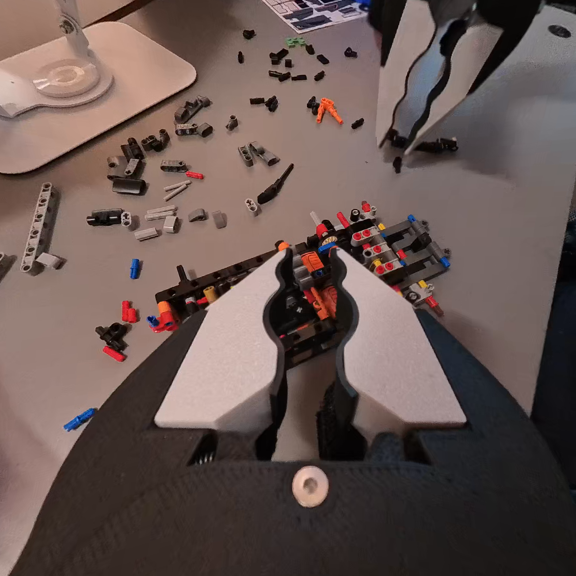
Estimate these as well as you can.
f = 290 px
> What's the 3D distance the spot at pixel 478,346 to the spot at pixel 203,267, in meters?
I get 0.225 meters.
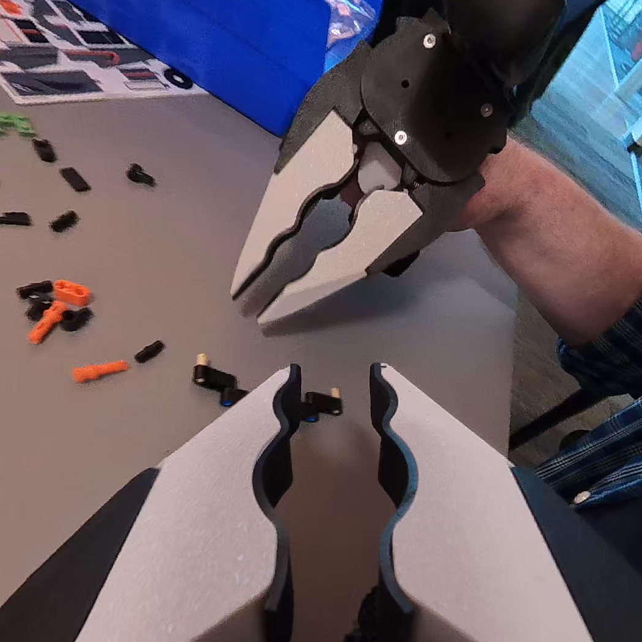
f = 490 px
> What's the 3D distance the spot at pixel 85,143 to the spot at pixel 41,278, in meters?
I get 0.115 meters.
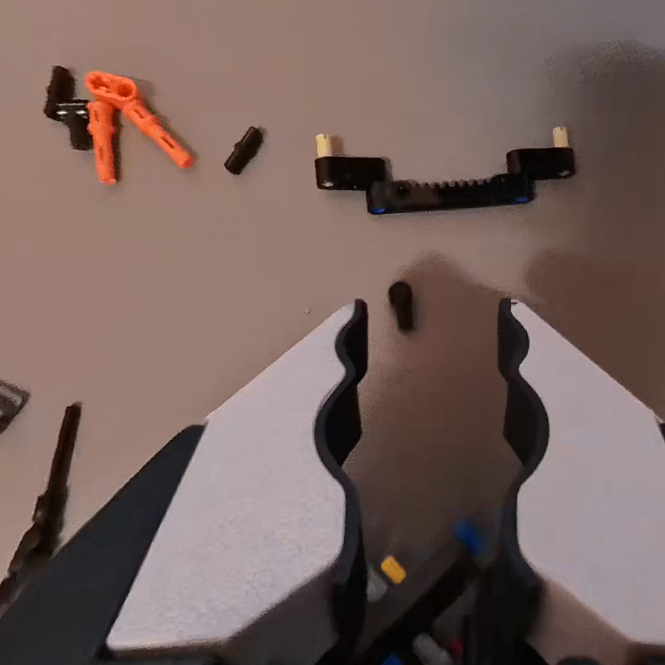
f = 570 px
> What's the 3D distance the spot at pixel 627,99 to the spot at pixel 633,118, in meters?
I get 0.007 meters.
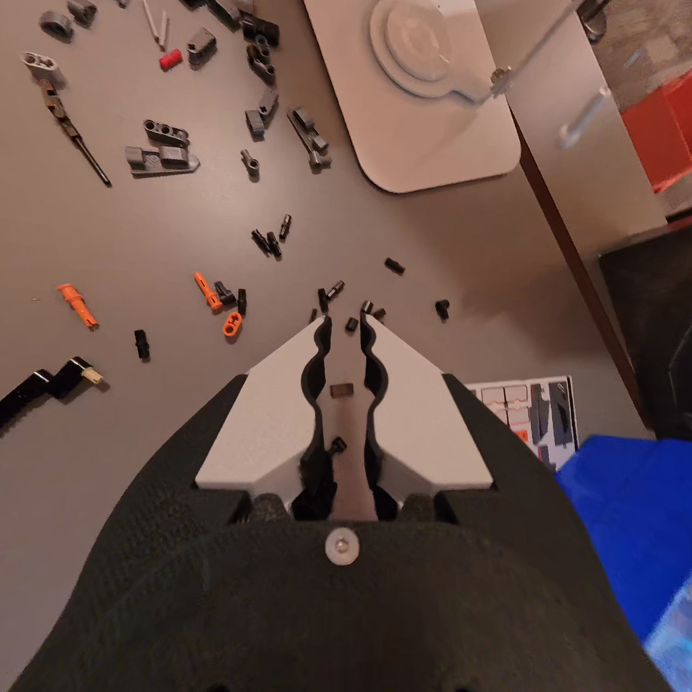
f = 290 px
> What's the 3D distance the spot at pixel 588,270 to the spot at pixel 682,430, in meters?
I get 0.176 meters.
